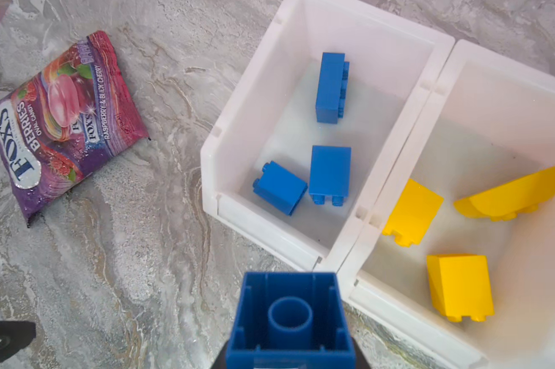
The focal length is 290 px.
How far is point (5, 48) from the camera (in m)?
0.344
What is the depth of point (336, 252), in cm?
19.0
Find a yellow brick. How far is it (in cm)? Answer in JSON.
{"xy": [458, 272], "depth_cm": 20.5}
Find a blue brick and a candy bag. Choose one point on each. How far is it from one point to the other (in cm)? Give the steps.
Blue brick: pixel (280, 341), depth ≈ 7.8 cm
Candy bag: pixel (69, 119), depth ≈ 27.5 cm
Gap across the image ≈ 23.4 cm
Depth gap = 27.5 − 7.8 = 19.7 cm
Total distance = √(gap across the image² + depth gap²) = √(23.4² + 19.7²) = 30.6 cm
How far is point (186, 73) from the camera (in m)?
0.303
